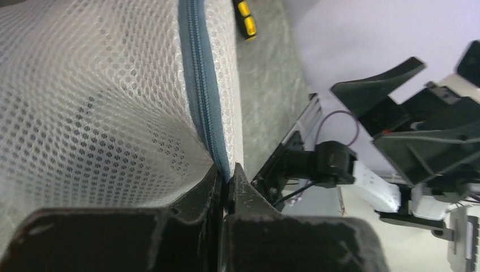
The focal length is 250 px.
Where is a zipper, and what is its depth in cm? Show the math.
Pixel: (200, 76)
Opposite edges: (187, 92), (217, 87)
Apparent size = √((217 - 187)² + (92 - 87)²) = 30 px
True size ≈ 1.4 cm
Distance = focal length · true size / apparent size = 250 · 1.4 / 30 = 11.7 cm
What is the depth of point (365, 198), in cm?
52.1
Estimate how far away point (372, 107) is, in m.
0.32
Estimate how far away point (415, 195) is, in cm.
50.2
